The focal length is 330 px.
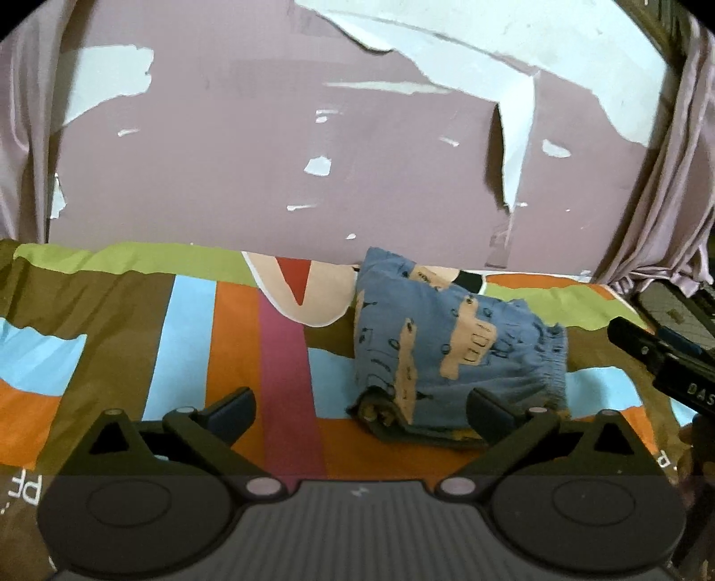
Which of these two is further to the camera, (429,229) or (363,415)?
(429,229)

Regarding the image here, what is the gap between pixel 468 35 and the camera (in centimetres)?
26.7

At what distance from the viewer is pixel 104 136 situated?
0.239 meters

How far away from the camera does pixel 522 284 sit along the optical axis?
43.3 centimetres

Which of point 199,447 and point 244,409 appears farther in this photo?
point 244,409

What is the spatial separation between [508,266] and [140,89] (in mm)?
554

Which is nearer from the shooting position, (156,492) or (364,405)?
(156,492)

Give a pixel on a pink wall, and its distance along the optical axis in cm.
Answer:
[268, 179], 33.0 cm

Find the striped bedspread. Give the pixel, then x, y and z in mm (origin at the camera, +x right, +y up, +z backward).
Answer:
(188, 340), at (-137, -26, -239)

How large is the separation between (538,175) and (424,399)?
373 millimetres

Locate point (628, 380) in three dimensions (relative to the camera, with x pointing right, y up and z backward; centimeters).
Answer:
(34.5, -9.3, -31.7)

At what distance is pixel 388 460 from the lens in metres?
0.207

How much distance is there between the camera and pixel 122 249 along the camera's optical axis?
265 millimetres

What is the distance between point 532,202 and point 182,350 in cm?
47.9

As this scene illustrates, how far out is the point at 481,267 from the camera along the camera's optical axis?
480 mm

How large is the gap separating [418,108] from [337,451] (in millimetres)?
345

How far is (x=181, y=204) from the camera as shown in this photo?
316mm

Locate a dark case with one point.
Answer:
(675, 309)

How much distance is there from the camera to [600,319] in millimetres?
385

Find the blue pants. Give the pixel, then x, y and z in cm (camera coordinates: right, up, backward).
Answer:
(447, 349), at (7.3, -3.5, -27.1)

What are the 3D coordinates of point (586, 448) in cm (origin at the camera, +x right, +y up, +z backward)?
(5.6, -3.5, -6.3)
